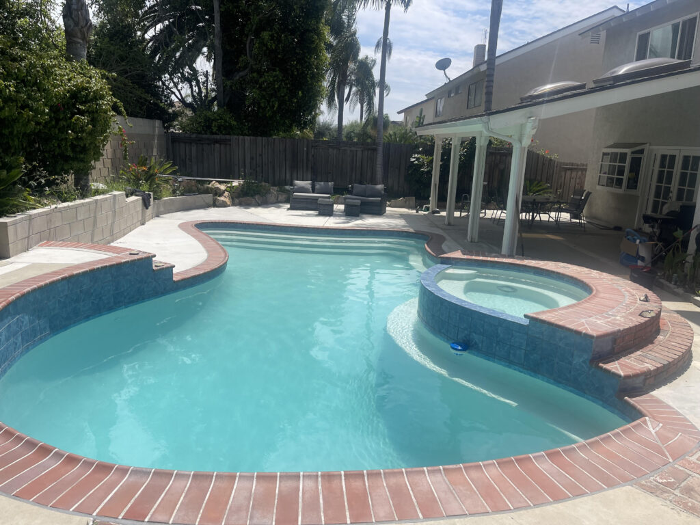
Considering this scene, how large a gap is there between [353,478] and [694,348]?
4.26 m

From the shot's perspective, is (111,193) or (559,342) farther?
(111,193)

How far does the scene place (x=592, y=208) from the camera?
15070 mm

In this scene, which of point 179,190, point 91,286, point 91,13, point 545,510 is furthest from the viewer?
point 91,13

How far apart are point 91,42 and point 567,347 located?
842 inches

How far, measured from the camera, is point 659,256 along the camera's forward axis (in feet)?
27.8

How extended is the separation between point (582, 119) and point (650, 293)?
15067mm

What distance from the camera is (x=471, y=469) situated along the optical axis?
2.96 metres

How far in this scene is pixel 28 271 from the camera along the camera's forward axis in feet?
19.5

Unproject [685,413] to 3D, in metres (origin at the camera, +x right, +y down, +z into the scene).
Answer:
(2.62, 1.18, 3.87)

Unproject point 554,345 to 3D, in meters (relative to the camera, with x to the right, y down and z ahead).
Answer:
(2.02, 0.82, 4.91)

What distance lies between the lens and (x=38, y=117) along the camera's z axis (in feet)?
24.7

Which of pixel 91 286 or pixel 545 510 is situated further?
pixel 91 286

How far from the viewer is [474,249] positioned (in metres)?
9.75

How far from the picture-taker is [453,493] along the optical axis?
272cm

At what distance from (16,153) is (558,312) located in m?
8.00

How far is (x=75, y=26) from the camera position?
915 centimetres

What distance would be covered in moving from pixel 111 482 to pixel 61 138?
284 inches

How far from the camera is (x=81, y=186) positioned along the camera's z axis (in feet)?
30.9

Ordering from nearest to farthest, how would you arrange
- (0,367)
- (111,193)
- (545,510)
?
(545,510) → (0,367) → (111,193)

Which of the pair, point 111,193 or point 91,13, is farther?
point 91,13

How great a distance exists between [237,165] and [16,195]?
11.7m

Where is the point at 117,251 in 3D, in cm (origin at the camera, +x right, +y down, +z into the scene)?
(-338, -15, 721)
